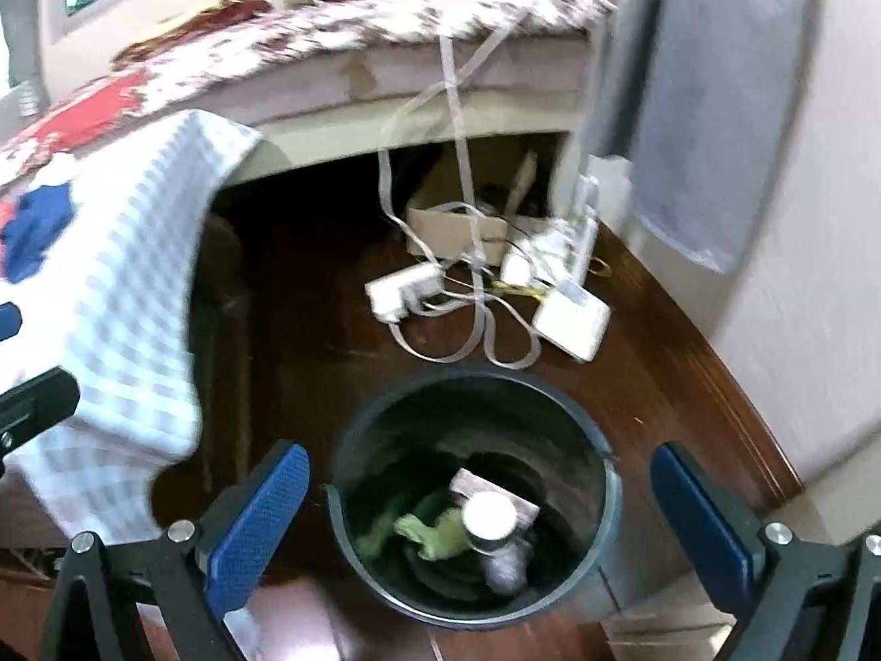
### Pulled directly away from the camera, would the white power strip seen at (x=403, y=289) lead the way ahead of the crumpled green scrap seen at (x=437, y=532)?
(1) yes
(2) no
1

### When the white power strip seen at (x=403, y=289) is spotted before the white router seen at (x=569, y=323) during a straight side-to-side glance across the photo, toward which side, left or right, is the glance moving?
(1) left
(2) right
2

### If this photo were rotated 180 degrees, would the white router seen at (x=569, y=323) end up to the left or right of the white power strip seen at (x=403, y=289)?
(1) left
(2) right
1

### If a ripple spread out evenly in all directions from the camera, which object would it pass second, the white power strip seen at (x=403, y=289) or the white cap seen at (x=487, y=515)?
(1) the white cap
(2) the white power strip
2

